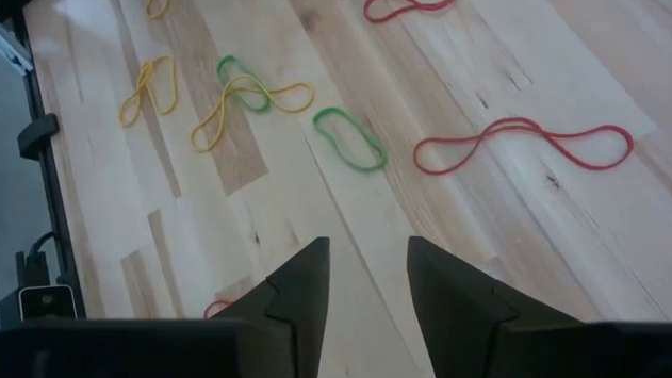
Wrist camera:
Find the distance between the spot at pixel (x=246, y=192) and the camera.
The camera is 12.3 inches from the spot at pixel (x=246, y=192).

What's the z-distance of the spot at pixel (x=263, y=18) from the camera?
That's 13.6 inches.

Please tell me the depth of the spot at pixel (x=297, y=363) as seen from the camera.
2.4 inches from the camera.

Could you work out the distance between the spot at pixel (x=159, y=237) and the spot at pixel (x=263, y=18)?
Looks like 9.4 inches.

Please report the distance between the lens and the spot at pixel (x=159, y=237).
Somewhere near 13.0 inches.

What depth would a depth sensor at the camera report for the spot at pixel (x=323, y=54)?
Approximately 12.5 inches.

